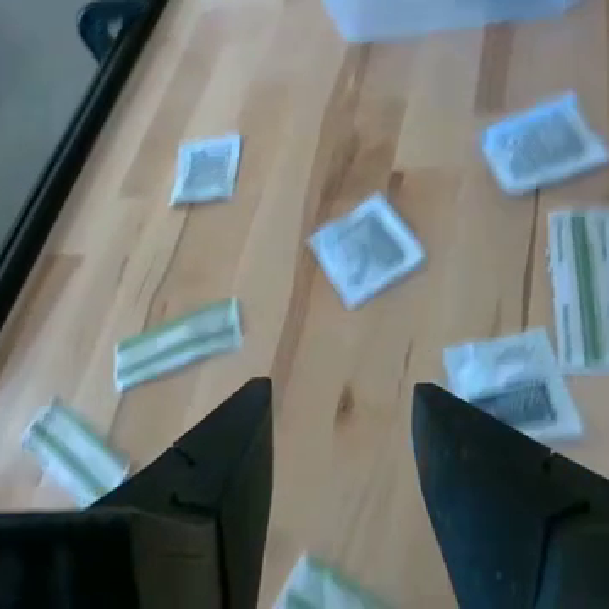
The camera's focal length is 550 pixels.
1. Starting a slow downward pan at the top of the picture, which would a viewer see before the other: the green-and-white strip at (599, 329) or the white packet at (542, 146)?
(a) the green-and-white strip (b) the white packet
b
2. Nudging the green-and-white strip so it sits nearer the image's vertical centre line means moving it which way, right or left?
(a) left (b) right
a
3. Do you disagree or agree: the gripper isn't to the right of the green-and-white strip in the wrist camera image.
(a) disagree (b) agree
b
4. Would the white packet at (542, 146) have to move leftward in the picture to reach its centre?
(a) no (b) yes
b
